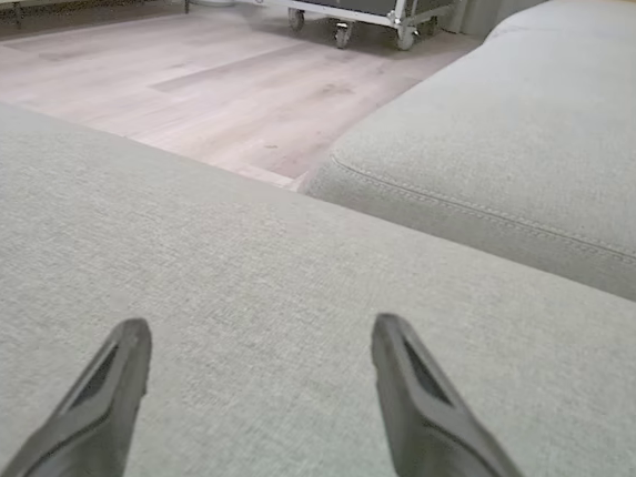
**farther from camera: the point at 50,166 or the point at 120,269?**
The point at 50,166

**From this vantage point, how far off is the point at 520,277? [cm] A rough figure will do.**
32cm

**how far behind the point at 207,440, depth-wise, is the point at 73,183? [cm] A rough figure will do.**
16cm

**Length of the straight line joining the point at 73,183 and the point at 501,131? [cm] A rough figure will do.**
43cm

**the depth at the point at 501,131? [cm] A rough figure will do.**
59cm

**Say the depth of the point at 273,376. [cm] A rough figure will do.**
20cm

